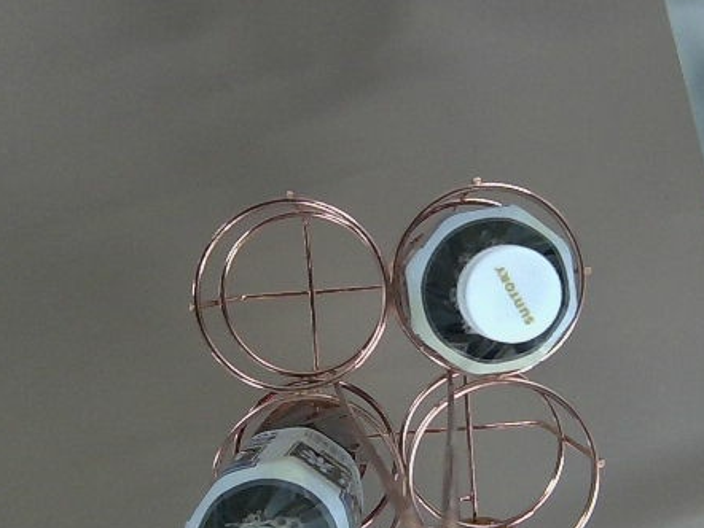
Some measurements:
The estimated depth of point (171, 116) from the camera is 21.8 inches.
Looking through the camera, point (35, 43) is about 22.0 inches away.
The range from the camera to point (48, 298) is 21.8 inches.
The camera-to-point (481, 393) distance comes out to 21.3 inches.
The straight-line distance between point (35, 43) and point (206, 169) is 6.0 inches.
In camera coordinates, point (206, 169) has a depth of 21.8 inches.
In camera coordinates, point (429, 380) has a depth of 21.6 inches.
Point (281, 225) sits 21.7 inches from the camera.
